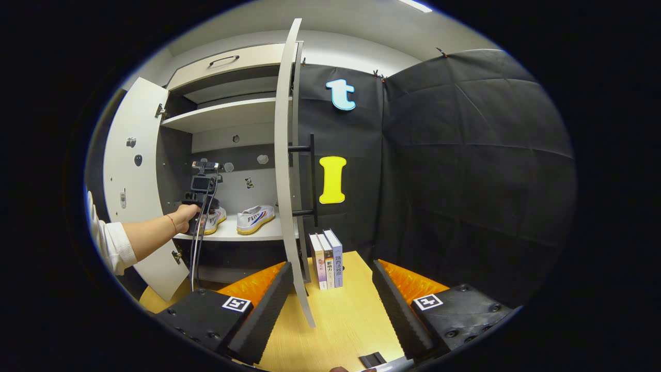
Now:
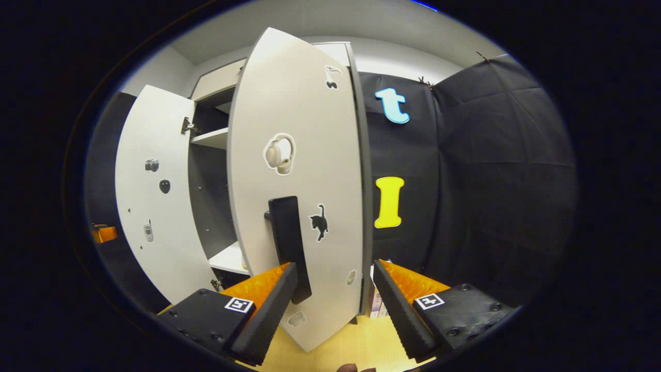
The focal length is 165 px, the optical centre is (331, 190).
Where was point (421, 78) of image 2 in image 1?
[375, 71]
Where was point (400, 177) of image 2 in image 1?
[343, 157]
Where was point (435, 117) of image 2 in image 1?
[382, 105]
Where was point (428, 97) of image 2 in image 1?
[379, 88]
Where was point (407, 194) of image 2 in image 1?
[349, 172]
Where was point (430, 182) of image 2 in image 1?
[372, 163]
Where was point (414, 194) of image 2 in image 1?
[357, 173]
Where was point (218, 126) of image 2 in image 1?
[182, 111]
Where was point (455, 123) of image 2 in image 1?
[400, 110]
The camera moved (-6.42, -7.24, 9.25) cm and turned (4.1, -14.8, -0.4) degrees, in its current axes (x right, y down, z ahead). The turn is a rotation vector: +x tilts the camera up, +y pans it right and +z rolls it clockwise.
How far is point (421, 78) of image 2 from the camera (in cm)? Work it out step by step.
Match in image 1: (375, 71)
Lens distortion: too large to triangulate
Estimated depth ~ 84.7 cm
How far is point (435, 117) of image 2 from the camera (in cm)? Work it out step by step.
Match in image 1: (382, 105)
Lens distortion: too large to triangulate
Estimated depth ~ 86.2 cm
